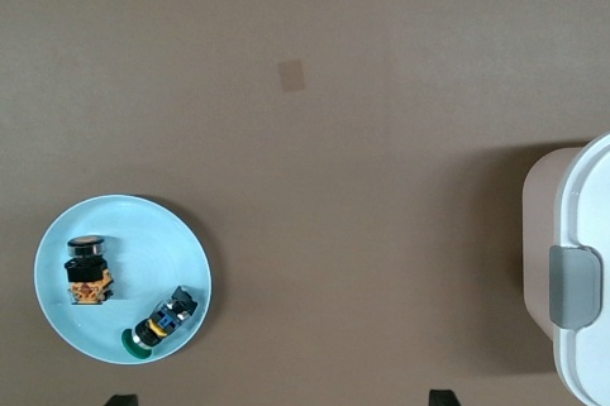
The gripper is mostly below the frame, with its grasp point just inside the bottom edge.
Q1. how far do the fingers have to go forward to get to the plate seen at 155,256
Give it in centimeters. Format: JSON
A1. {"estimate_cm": 36.0}

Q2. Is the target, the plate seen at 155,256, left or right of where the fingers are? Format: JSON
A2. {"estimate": "left"}

